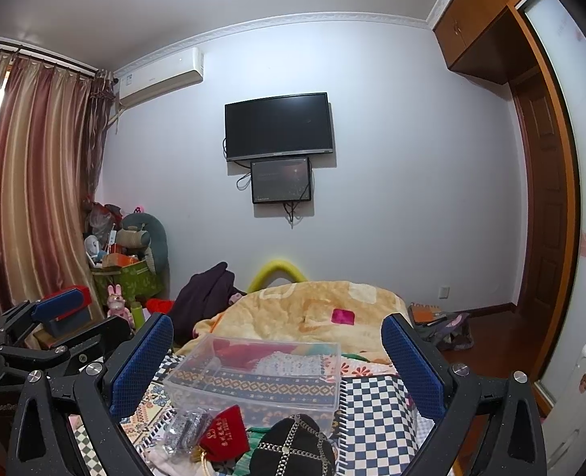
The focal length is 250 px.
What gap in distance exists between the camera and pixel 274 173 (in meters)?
1.610

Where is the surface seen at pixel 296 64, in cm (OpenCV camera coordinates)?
(5.0, -130.4, 154.4)

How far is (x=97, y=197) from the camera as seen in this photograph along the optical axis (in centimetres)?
179.7

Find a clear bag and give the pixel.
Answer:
(186, 427)

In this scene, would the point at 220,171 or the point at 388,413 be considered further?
the point at 220,171

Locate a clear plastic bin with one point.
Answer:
(259,377)

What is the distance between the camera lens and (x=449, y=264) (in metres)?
1.636

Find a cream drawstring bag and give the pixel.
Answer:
[179, 465]

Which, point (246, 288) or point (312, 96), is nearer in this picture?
point (312, 96)

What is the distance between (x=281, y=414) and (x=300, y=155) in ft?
5.029

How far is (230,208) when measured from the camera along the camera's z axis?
175.3 cm

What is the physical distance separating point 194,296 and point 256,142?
1.092 metres

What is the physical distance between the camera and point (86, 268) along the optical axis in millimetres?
1409

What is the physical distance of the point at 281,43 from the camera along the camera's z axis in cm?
152.4

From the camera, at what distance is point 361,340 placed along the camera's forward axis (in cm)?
70.6

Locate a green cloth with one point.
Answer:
(244,468)

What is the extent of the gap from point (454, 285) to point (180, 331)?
190.6 cm

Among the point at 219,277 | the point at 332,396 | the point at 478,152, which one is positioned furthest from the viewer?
the point at 478,152

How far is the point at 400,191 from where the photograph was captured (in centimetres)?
160.5

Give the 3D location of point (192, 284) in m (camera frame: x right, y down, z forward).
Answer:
(-0.480, 0.223, 1.115)

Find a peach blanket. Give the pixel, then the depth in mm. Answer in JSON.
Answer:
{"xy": [314, 310], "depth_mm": 896}

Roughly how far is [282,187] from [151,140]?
1.221 meters
